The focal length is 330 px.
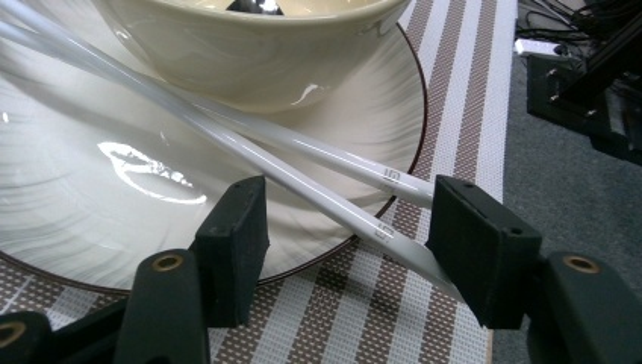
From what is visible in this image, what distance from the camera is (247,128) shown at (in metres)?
0.10

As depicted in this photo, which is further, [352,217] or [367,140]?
[367,140]

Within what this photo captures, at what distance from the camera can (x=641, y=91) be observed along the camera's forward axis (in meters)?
1.28

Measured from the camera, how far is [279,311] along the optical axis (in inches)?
4.71

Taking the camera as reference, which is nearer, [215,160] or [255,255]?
[255,255]

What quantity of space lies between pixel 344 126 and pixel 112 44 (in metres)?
0.11

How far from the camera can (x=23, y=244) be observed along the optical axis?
9.1 cm

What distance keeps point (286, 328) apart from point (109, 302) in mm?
61

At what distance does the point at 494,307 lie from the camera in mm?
69

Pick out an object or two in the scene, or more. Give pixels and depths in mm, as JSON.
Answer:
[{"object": "cream bowl", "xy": [250, 52], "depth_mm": 88}, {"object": "white plate", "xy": [114, 205], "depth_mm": 119}]

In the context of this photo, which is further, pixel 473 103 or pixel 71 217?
pixel 473 103

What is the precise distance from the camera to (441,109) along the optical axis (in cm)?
18.0

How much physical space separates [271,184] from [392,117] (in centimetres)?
6.2

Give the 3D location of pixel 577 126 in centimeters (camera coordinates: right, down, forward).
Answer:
(86.5, -18.4, 109.8)

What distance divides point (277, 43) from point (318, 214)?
0.07 metres

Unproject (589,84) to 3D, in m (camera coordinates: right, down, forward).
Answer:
(0.878, -0.317, 1.064)

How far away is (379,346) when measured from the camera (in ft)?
0.39

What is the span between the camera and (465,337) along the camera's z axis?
0.13 meters
